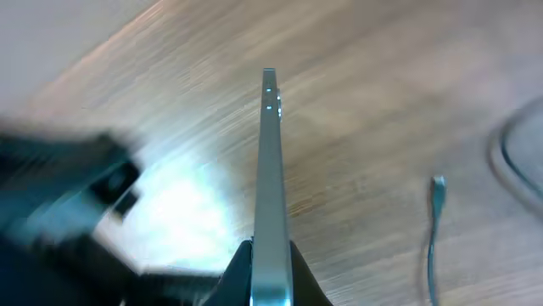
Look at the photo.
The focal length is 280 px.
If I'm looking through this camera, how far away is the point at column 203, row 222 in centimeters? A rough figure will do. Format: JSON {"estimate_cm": 37}
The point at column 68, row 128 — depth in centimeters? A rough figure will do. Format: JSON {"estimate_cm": 48}
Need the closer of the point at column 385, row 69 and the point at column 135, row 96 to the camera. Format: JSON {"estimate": "point at column 385, row 69"}
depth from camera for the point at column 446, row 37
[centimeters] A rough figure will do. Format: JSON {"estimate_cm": 30}
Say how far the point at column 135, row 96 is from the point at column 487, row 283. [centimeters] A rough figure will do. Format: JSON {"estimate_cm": 50}
